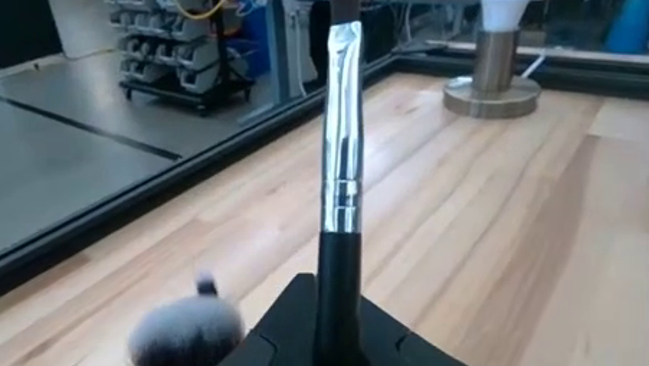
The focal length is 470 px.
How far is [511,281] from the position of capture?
0.915 feet

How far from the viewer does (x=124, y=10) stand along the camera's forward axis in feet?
9.920

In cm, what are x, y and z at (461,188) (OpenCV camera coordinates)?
(10.5, 0.5, 37.6)

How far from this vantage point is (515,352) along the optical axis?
0.765 feet

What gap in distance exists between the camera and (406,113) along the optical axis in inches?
20.63

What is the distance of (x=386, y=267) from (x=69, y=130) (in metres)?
3.103

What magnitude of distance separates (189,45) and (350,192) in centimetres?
297.7

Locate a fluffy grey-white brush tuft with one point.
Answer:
(183, 342)

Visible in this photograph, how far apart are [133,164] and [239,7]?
1.264 metres

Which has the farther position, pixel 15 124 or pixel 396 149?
pixel 15 124

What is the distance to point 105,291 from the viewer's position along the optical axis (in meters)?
0.275

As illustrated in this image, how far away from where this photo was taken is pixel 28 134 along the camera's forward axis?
2825mm

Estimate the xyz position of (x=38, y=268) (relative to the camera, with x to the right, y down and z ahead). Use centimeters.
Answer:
(-19.4, 5.8, 29.3)

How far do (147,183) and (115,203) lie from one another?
0.118 ft

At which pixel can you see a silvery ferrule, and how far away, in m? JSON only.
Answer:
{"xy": [340, 170], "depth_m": 0.076}

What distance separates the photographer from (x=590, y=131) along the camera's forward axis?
1.505ft

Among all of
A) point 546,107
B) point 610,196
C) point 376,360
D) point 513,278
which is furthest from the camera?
point 546,107

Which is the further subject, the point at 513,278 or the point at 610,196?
the point at 610,196

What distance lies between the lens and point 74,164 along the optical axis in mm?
2409
